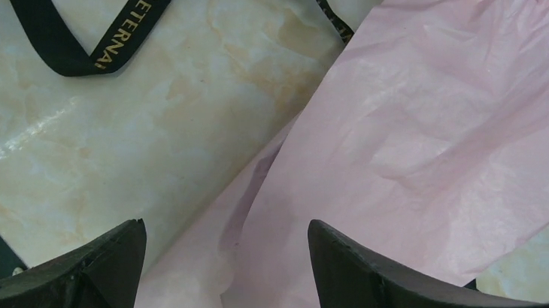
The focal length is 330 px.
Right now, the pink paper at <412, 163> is one hundred thirteen millimetres from the gripper tips.
